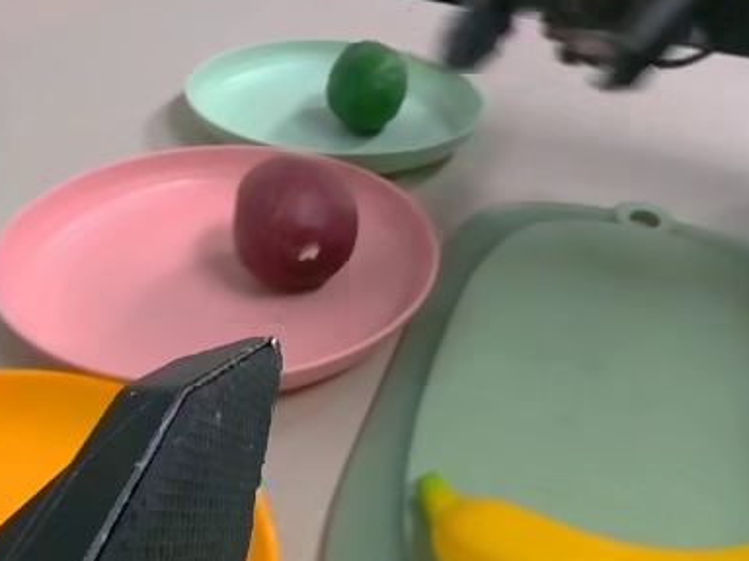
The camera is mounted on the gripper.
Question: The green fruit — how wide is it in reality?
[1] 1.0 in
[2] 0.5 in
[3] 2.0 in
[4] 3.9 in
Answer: 3

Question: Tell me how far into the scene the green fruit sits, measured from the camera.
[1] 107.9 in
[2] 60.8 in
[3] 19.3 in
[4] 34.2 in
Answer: 3

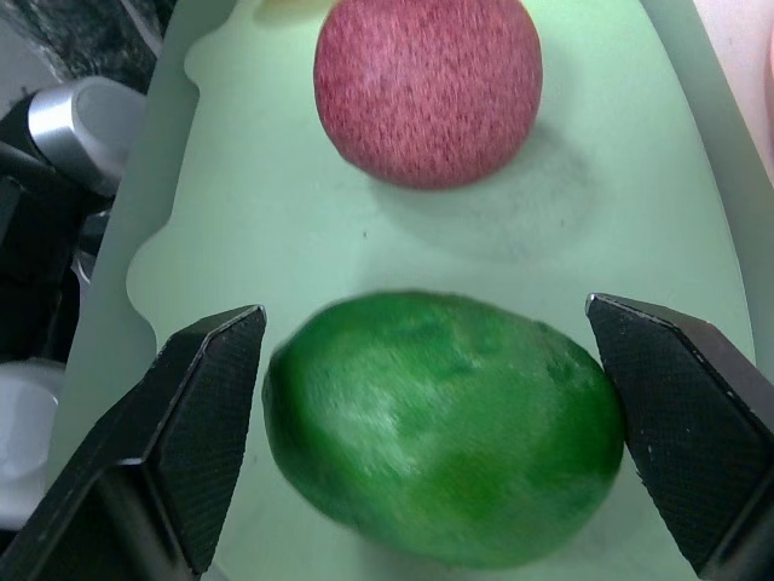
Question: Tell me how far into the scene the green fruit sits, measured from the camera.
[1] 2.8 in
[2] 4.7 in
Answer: 1

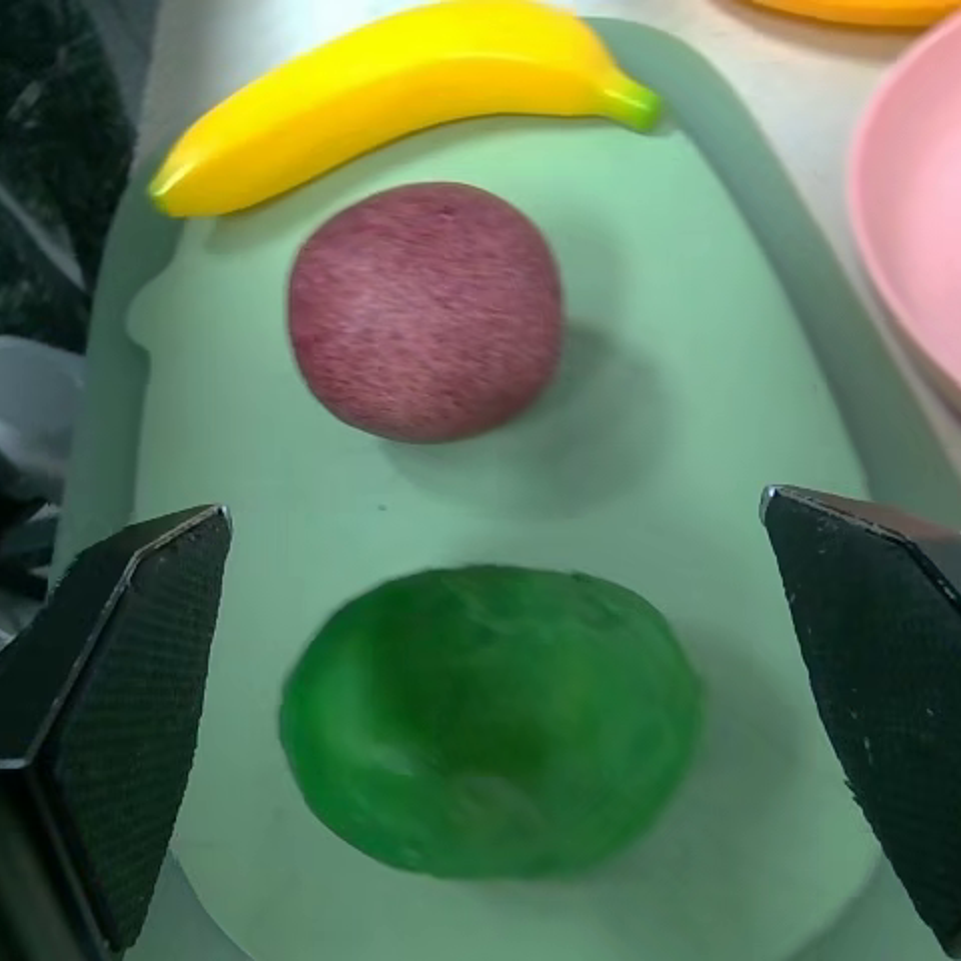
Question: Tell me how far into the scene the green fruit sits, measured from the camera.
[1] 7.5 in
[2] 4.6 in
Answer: 2

